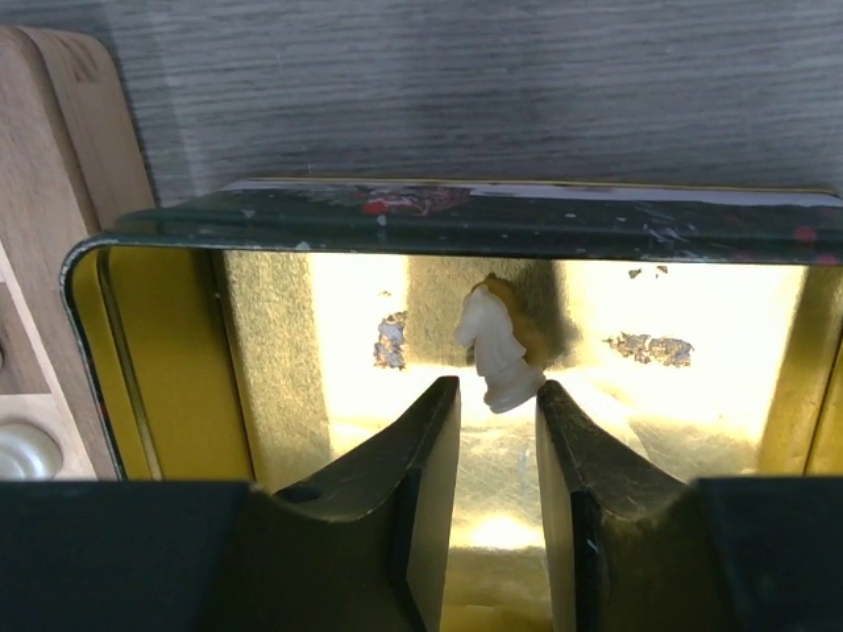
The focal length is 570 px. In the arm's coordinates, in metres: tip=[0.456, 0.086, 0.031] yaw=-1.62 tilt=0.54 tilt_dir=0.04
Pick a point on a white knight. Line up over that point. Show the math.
White knight: at (495, 345)
Where the gripper would land: (493, 391)
Error right in the picture: about 0.001 m
Error up in the picture: about 0.014 m
Picture right, in the arm's axes = (cos(yaw), sin(yaw)) = (cos(-1.62), sin(-1.62)) = (-0.049, -0.999)
Picture up, in the arm's axes = (-sin(yaw), cos(yaw)) = (0.999, -0.049)
Move = error right * picture right + error up * picture up = 0.001 * (-0.049, -0.999) + 0.014 * (0.999, -0.049) = (0.014, -0.002) m
New position = tip + move = (0.456, 0.086) + (0.014, -0.002) = (0.470, 0.084) m
Length of the move = sqrt(0.014^2 + (-0.002)^2) = 0.014 m
Lined up before the move (within 0.02 m)? 0.014 < 0.02, so yes
